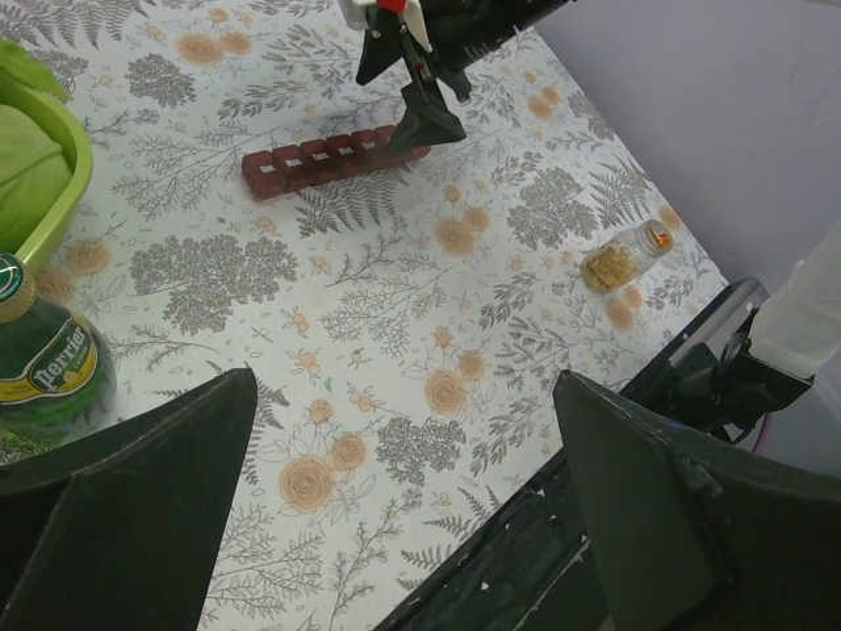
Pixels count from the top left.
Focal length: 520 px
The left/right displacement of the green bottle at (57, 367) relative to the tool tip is 16.9 centimeters to the left.
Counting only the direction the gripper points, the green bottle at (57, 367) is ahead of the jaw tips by 5.7 centimeters.
